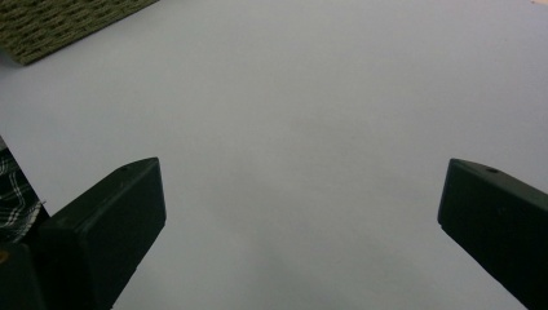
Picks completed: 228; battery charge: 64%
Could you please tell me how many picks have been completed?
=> 228 picks have been completed.
Please determine how far apart the spot at pixel 58,22 and the surface at 87,83 are. Use a full sentence.
=> The surface at 87,83 lies at a distance from the spot at pixel 58,22 of about 9.9 centimetres.
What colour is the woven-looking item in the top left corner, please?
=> Olive green
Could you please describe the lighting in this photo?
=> Rather dim and muted
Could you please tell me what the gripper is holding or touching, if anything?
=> The gripper isn't holding anything between its jaws.
